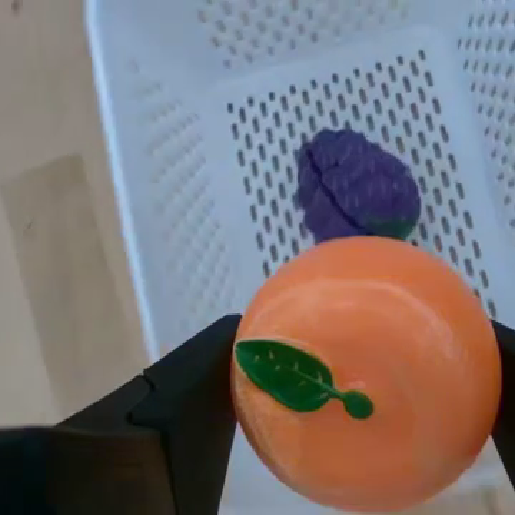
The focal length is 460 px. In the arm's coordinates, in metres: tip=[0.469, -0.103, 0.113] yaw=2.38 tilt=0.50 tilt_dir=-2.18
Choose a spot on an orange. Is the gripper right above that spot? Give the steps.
Orange: at (366, 302)
Where the gripper would land: (367, 342)
Error right in the image ≈ 0.000 m
Error up in the image ≈ 0.007 m
Image right, in the arm's axes = (cos(yaw), sin(yaw)) = (cos(2.38), sin(2.38)) = (-0.724, 0.690)
Image up, in the arm's axes = (-sin(yaw), cos(yaw)) = (-0.690, -0.724)
Move = error right × image right + error up × image up = 0.000 × (-0.724, 0.690) + 0.007 × (-0.690, -0.724) = (-0.005, -0.005) m
Target = tip + move = (0.469, -0.103) + (-0.005, -0.005) = (0.464, -0.108) m
Length of the move = √((-0.005)² + (-0.005)²) = 0.007 m
Lined up (within 0.02 m)? 0.007 < 0.02, so yes
